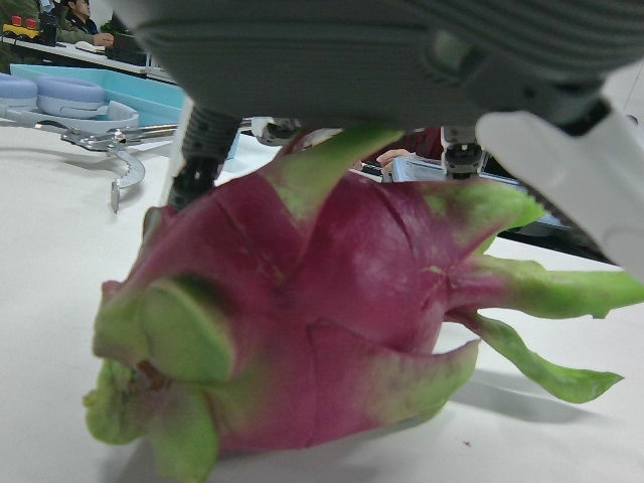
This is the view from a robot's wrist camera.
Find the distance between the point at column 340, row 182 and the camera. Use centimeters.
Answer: 14.5 cm
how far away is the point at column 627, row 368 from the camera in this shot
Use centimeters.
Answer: 28.5 cm
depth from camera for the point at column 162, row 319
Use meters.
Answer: 0.119 m
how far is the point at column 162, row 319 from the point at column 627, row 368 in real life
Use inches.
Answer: 11.3 in
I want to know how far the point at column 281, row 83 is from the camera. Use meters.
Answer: 0.091 m
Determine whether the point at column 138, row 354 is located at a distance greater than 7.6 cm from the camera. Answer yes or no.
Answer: yes
